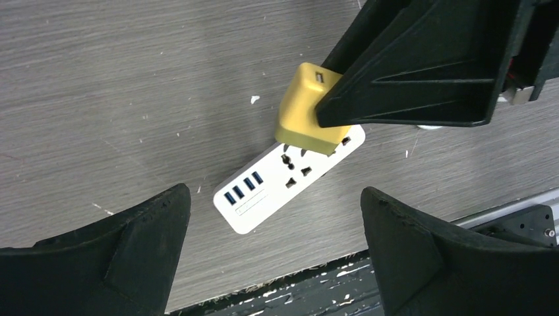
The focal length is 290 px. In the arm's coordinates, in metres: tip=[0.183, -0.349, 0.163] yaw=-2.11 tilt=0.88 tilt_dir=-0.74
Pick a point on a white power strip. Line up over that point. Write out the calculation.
White power strip: pixel (284, 170)
Going straight down, the gripper lands at: (247, 177)
Offset right in the picture ~ 0.035 m
Offset up in the picture ~ 0.006 m
Picture right, in the arm's axes = (cos(yaw), sin(yaw)) = (cos(-2.11), sin(-2.11)) = (-0.513, -0.858)
Picture up, in the arm's axes = (-sin(yaw), cos(yaw)) = (0.858, -0.513)
Move = offset right * picture right + offset up * picture up = 0.035 * (-0.513, -0.858) + 0.006 * (0.858, -0.513) = (-0.013, -0.033) m
Target = tip + move = (0.183, -0.349) + (-0.013, -0.033) = (0.170, -0.382) m
Distance to move = sqrt((-0.013)**2 + (-0.033)**2) = 0.035 m
Lined up to begin with (within 0.02 m)? 0.035 >= 0.02, so no
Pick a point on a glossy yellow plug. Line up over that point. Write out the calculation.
Glossy yellow plug: pixel (299, 133)
Going straight down, the gripper lands at: (247, 177)
Offset right in the picture ~ 0.019 m
Offset up in the picture ~ 0.033 m
Picture right, in the arm's axes = (cos(yaw), sin(yaw)) = (cos(-2.11), sin(-2.11)) = (-0.513, -0.858)
Picture up, in the arm's axes = (-sin(yaw), cos(yaw)) = (0.858, -0.513)
Move = offset right * picture right + offset up * picture up = 0.019 * (-0.513, -0.858) + 0.033 * (0.858, -0.513) = (0.019, -0.033) m
Target = tip + move = (0.183, -0.349) + (0.019, -0.033) = (0.202, -0.382) m
Distance to move = sqrt(0.019**2 + (-0.033)**2) = 0.038 m
Lined up to begin with (within 0.02 m)? 0.038 >= 0.02, so no
